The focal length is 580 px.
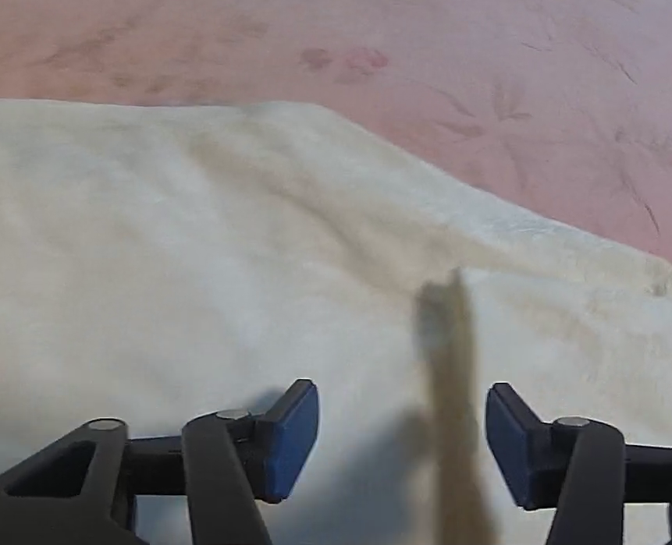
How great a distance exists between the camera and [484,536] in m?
0.150

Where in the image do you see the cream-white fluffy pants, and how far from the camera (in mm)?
(122, 265), 176 mm

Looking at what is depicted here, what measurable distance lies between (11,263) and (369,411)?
4.74 inches

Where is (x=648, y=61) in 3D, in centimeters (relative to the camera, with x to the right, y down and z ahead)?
(24.3, -16.7, 38.9)

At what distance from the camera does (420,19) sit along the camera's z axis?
0.332m

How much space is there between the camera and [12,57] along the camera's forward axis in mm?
212

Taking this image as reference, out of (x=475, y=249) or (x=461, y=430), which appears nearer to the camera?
(x=461, y=430)

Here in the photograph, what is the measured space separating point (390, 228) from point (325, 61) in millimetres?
123

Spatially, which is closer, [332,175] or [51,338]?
[51,338]

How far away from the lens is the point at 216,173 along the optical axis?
203 mm

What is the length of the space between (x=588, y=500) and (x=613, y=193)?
10.22 inches

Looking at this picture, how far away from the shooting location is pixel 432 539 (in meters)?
0.155

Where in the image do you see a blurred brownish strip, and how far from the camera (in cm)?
(454, 404), 17.6 cm

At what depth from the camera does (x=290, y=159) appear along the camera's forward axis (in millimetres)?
211

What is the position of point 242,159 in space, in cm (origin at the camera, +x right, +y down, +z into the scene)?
(-3.4, -4.0, 20.6)

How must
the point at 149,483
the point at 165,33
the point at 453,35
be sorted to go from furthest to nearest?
the point at 453,35 → the point at 165,33 → the point at 149,483

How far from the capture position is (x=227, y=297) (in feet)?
0.596

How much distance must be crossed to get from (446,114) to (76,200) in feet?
0.624

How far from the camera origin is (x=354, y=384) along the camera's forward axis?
178mm
